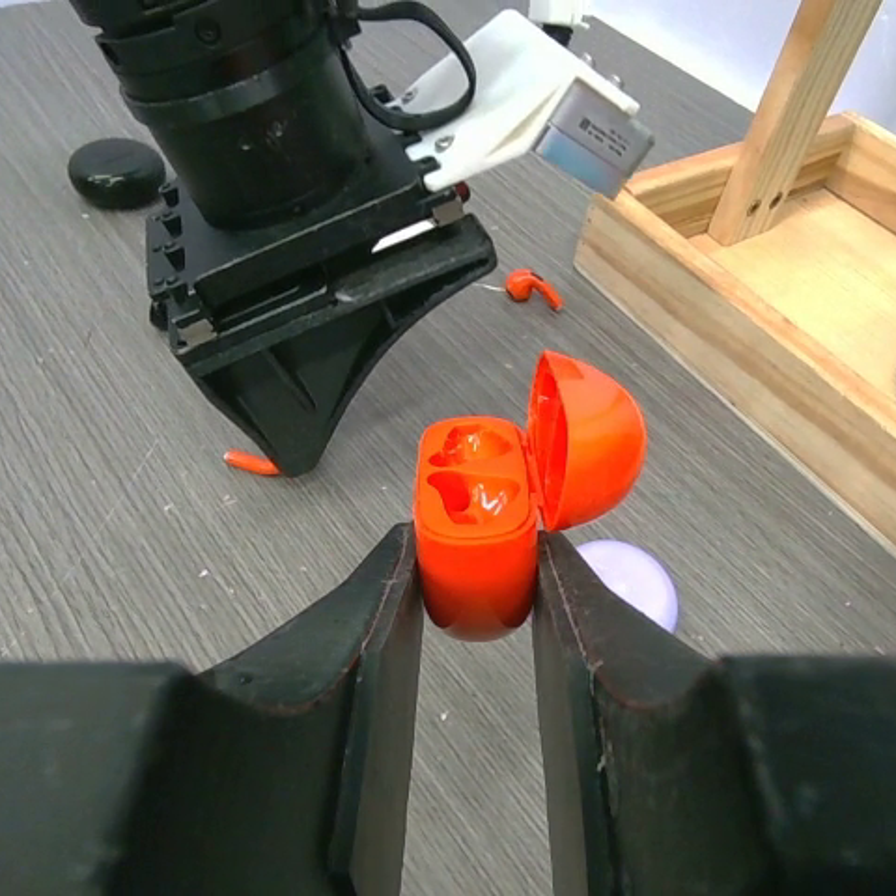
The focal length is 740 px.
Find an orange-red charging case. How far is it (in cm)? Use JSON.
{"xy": [491, 476], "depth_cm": 12.9}
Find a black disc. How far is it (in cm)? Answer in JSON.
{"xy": [118, 172], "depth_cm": 38.7}
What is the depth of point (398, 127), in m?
0.218
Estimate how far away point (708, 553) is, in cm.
30.9
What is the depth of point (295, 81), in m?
0.182
